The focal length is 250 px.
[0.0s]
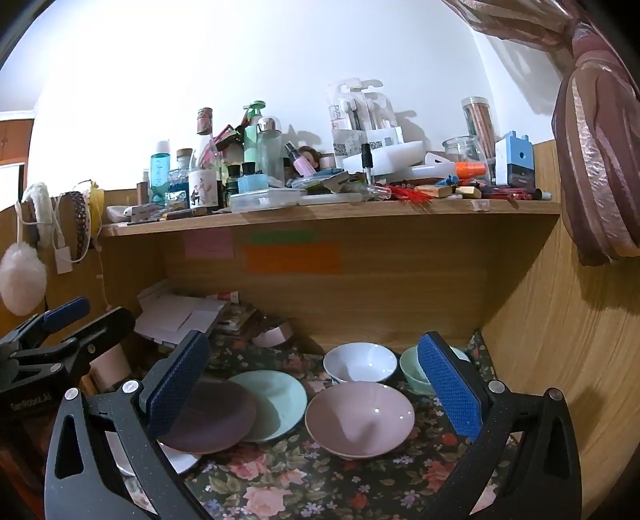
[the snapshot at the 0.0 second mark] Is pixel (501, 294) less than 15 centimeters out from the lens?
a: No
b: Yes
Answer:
a
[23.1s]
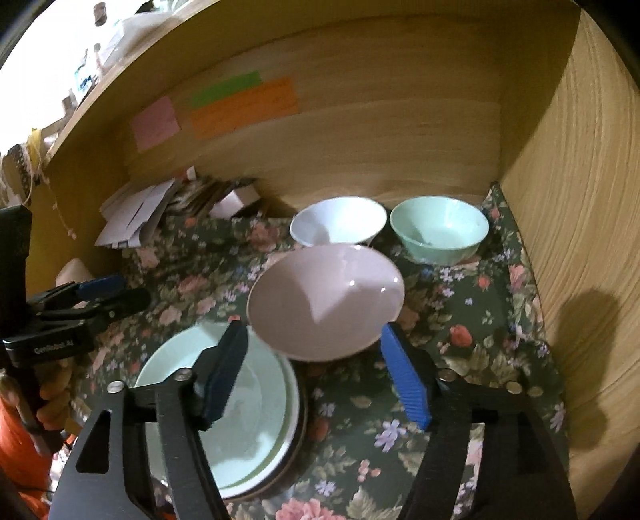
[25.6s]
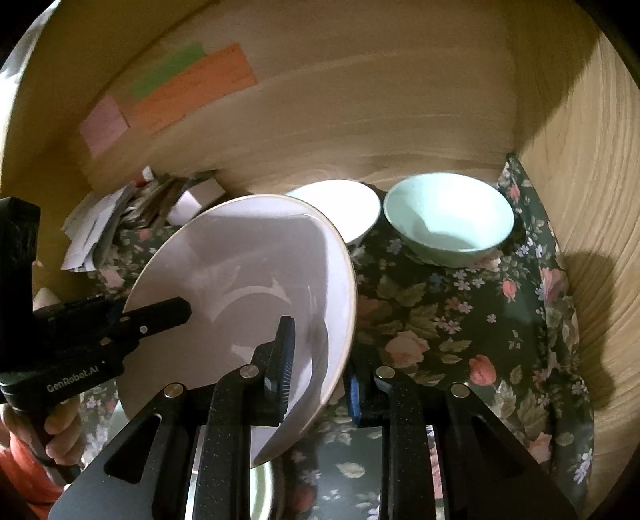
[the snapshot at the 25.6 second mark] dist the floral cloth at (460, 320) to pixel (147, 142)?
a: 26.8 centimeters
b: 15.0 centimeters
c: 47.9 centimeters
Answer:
c
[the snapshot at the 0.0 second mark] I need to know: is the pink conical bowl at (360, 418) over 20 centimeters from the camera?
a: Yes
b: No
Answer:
a
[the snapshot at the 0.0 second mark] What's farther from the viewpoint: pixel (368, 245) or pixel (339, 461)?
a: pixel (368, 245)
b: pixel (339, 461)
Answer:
a
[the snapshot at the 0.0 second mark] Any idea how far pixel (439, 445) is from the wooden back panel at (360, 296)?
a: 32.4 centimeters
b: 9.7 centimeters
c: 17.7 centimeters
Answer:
a
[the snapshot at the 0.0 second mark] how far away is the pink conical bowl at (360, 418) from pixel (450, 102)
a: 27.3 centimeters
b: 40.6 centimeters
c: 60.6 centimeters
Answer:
c
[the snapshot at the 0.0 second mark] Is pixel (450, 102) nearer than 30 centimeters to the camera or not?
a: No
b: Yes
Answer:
a
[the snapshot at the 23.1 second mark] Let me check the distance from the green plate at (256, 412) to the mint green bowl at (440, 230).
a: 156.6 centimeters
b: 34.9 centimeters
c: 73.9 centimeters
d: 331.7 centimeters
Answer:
b
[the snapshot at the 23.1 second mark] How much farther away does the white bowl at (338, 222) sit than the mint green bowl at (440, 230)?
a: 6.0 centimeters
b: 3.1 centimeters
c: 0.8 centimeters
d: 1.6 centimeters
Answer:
a
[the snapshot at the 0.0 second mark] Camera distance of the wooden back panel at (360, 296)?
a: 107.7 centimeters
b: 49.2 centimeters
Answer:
b
